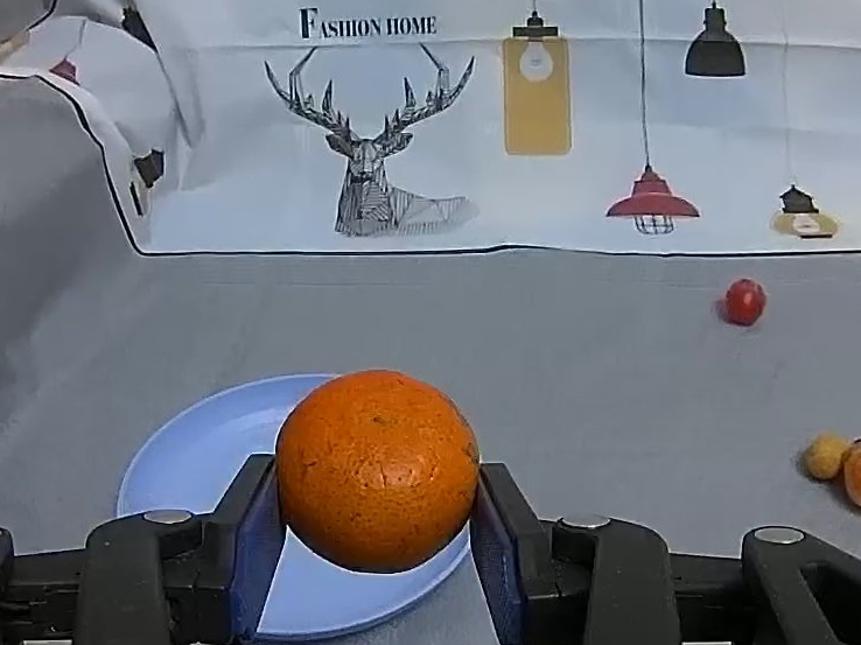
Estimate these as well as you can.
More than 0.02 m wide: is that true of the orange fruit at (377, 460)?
Yes
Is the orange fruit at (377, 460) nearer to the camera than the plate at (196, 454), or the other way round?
The orange fruit
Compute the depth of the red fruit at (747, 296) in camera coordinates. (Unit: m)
0.571 m
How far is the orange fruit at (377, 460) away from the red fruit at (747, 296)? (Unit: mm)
512 mm
